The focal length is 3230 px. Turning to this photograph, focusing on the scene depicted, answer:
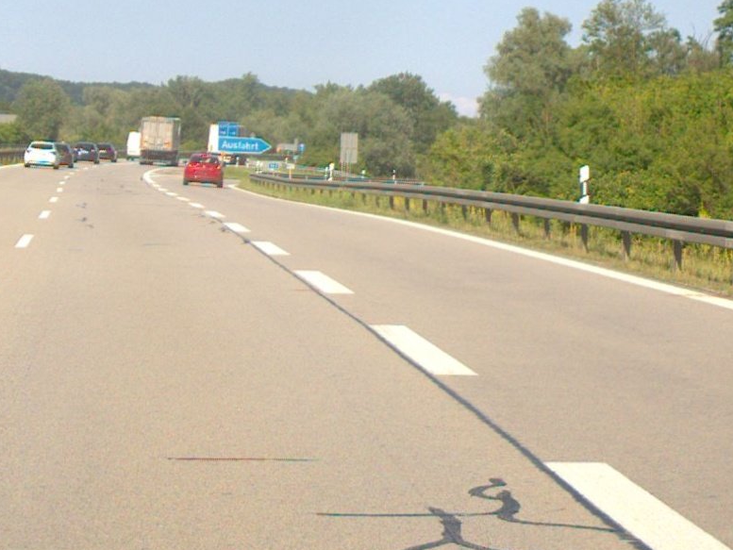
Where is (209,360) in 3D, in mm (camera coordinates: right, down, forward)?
(-1086, 590, 22453)

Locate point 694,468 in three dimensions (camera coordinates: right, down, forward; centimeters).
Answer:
(156, 91, 1557)

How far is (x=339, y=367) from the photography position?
72.4ft

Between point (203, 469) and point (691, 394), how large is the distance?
223 inches

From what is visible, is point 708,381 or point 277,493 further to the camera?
point 708,381

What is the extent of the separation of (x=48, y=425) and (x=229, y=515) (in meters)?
4.27

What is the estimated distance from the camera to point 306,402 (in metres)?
19.1

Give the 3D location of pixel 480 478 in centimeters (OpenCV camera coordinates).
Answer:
(52, 92, 1490)

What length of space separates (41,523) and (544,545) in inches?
80.8

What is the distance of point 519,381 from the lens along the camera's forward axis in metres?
21.1

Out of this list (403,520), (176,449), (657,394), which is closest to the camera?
(403,520)

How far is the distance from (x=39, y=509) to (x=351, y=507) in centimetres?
133

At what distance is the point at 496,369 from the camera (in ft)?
72.6

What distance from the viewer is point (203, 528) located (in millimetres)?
12846

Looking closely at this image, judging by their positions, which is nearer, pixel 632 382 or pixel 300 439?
pixel 300 439

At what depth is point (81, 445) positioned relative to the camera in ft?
53.5

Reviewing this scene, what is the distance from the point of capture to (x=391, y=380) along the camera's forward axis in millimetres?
20753

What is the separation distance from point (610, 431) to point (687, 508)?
370 centimetres

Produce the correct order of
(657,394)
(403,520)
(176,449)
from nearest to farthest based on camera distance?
(403,520), (176,449), (657,394)

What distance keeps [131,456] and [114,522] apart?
8.80 feet

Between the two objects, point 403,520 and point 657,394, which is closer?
point 403,520

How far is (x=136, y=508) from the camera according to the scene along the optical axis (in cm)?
1355

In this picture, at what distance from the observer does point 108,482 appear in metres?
14.5
